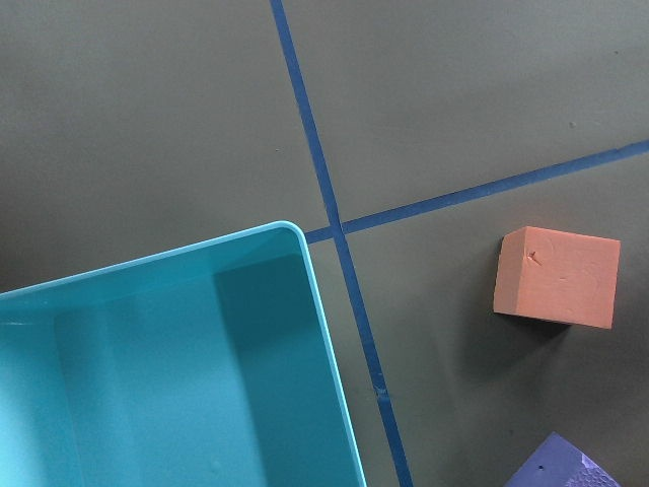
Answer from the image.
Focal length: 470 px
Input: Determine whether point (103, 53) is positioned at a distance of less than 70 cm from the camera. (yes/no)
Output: yes
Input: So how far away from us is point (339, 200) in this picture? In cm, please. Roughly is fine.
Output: 39 cm
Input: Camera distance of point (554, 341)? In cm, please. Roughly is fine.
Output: 37 cm
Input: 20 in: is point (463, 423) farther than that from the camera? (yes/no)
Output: no
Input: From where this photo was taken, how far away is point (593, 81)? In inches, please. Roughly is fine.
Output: 15 in
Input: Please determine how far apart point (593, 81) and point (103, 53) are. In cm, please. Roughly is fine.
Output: 42 cm
